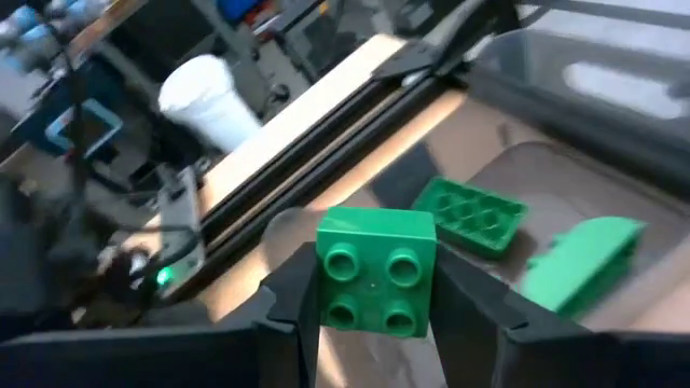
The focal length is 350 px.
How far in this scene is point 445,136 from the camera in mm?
230

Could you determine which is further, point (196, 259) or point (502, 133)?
point (196, 259)

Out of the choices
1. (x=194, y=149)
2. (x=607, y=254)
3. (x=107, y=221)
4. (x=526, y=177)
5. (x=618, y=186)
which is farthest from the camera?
(x=194, y=149)

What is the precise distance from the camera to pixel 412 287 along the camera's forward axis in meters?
0.087

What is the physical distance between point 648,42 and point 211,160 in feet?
7.682

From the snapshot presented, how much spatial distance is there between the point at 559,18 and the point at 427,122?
1666mm

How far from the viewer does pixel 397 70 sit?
0.343 meters

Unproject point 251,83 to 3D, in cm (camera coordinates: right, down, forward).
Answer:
(-64.7, -76.4, 235.9)

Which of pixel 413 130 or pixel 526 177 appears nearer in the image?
pixel 526 177

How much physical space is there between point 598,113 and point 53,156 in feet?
8.273

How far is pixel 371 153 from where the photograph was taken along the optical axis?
0.327 m

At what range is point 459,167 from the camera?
0.247 m

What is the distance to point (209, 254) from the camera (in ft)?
1.084

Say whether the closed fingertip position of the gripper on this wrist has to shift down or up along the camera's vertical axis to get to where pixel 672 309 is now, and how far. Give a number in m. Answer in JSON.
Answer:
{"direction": "down", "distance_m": 0.033}

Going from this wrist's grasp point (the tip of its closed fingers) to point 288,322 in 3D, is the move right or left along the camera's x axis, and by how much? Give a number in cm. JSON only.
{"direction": "left", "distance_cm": 2.1}

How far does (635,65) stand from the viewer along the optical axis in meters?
0.155

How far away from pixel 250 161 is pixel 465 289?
15.44 inches

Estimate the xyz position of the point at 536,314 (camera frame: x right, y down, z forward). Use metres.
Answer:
(0.034, 0.021, 0.062)

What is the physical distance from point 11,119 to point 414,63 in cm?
241.1

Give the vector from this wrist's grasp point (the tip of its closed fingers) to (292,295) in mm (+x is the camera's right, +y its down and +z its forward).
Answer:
(-21, 1, -40)

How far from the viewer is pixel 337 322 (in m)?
0.091

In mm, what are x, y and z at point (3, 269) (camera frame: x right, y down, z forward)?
(-120, 26, 121)

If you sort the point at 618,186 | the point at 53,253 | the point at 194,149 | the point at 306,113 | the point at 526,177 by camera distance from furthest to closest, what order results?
1. the point at 194,149
2. the point at 306,113
3. the point at 526,177
4. the point at 618,186
5. the point at 53,253

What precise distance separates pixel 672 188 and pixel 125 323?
40.2cm

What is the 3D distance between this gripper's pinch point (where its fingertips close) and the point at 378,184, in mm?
121

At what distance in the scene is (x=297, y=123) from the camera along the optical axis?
429mm

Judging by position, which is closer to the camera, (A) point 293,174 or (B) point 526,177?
(B) point 526,177
